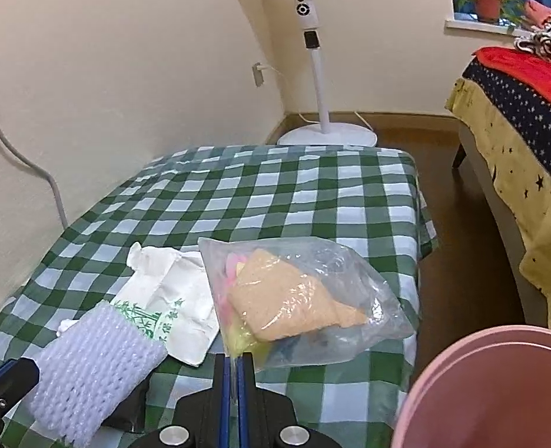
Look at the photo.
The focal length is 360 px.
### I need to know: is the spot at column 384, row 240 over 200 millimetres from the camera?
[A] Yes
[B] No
A

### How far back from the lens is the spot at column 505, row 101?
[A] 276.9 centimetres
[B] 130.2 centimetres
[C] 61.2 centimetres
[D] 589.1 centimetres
C

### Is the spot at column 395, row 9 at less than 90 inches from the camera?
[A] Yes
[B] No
A

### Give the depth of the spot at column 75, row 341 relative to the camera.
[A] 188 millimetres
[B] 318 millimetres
A

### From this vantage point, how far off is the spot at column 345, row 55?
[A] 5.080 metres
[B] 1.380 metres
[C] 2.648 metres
B

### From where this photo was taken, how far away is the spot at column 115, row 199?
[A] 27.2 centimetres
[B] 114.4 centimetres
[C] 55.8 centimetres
C

